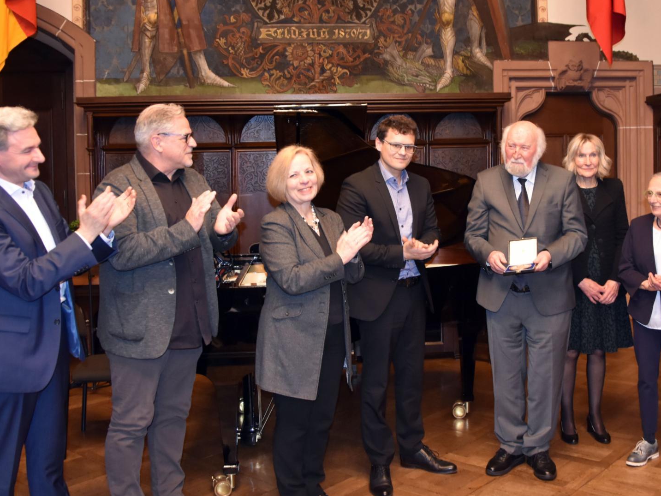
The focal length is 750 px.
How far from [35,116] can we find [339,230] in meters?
1.24

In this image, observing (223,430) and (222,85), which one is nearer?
(223,430)

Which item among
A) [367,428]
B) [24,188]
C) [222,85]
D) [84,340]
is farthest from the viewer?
[222,85]

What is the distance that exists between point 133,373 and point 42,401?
1.06 ft

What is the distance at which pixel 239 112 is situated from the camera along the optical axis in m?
6.84

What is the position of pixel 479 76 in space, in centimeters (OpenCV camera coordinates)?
(143, -163, 709)

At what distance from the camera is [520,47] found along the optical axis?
7.08 metres

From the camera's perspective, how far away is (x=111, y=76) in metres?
7.00

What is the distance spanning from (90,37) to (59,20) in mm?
313

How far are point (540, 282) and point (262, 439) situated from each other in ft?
6.01

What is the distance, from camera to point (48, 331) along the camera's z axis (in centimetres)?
266

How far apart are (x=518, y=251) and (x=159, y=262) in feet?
4.90

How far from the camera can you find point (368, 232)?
9.69ft

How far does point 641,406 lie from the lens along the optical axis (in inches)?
144

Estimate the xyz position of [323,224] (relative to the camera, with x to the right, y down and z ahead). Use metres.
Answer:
(-0.03, -0.10, 3.15)

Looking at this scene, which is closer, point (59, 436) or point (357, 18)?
point (59, 436)

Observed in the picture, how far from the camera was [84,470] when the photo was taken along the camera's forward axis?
3.86 meters

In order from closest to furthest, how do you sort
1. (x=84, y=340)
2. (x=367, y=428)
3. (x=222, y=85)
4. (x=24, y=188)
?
1. (x=24, y=188)
2. (x=367, y=428)
3. (x=84, y=340)
4. (x=222, y=85)

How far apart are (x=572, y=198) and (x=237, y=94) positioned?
13.1 ft

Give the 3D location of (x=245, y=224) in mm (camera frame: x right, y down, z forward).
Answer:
(-778, -213, 7000)

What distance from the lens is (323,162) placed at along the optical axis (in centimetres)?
400

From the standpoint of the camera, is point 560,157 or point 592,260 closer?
point 592,260

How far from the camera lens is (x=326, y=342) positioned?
3.06 meters
